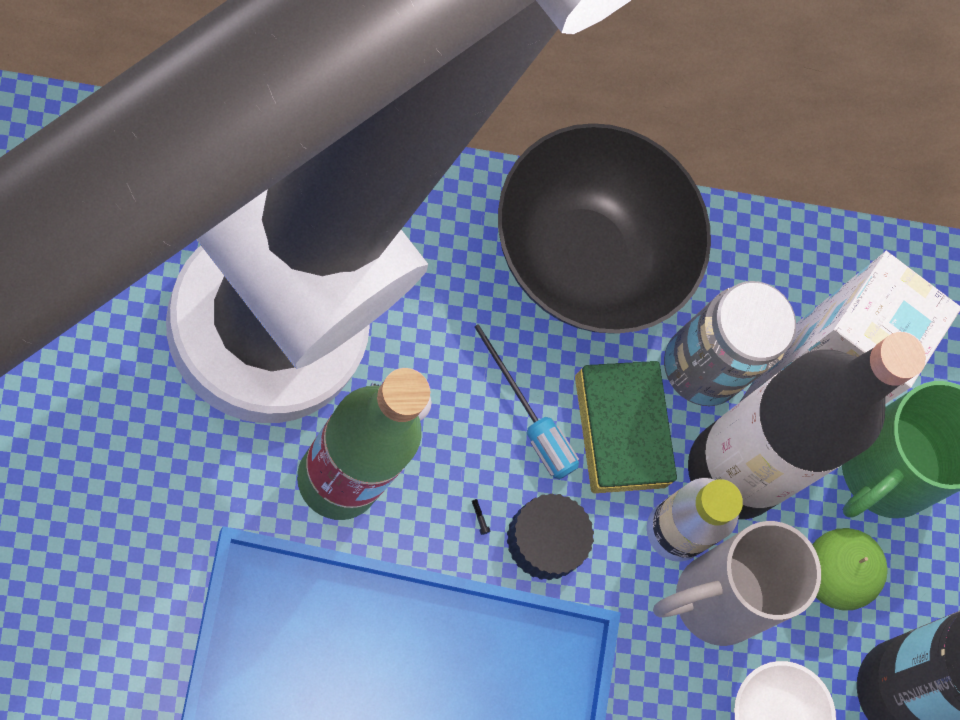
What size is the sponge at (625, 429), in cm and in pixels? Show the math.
Actual size ≈ 9.5 cm
Endpoints: (616, 363), (634, 490)
Apparent size = √((634 − 616)² + (490 − 363)²) = 128 px
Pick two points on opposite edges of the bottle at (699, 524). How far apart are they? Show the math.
Actual size ≈ 4.5 cm
Endpoints: (677, 491), (713, 544)
Apparent size = √((713 − 677)² + (544 − 491)²) = 64 px
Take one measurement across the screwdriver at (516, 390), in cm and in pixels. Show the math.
Actual size ≈ 12.8 cm
Endpoints: (476, 325), (568, 473)
Apparent size = √((568 − 476)² + (473 − 325)²) = 174 px
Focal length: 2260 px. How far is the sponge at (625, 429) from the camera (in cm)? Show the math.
Distance = focal length × actual size ÷ apparent size = 2260 × 9.5 ÷ 128 = 167.7 cm
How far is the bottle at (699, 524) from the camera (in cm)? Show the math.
Distance = focal length × actual size ÷ apparent size = 2260 × 4.5 ÷ 64 = 158.9 cm
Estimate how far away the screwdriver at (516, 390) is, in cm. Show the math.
Distance = focal length × actual size ÷ apparent size = 2260 × 12.8 ÷ 174 = 166.3 cm
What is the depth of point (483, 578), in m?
1.606
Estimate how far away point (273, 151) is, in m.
1.026
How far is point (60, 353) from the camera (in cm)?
157.9
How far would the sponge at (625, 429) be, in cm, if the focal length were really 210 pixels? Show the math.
Distance = focal length × actual size ÷ apparent size = 210 × 9.5 ÷ 128 = 15.6 cm
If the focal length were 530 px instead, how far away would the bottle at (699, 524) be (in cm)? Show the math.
Distance = focal length × actual size ÷ apparent size = 530 × 4.5 ÷ 64 = 37.3 cm
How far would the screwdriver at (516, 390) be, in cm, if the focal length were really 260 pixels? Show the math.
Distance = focal length × actual size ÷ apparent size = 260 × 12.8 ÷ 174 = 19.1 cm
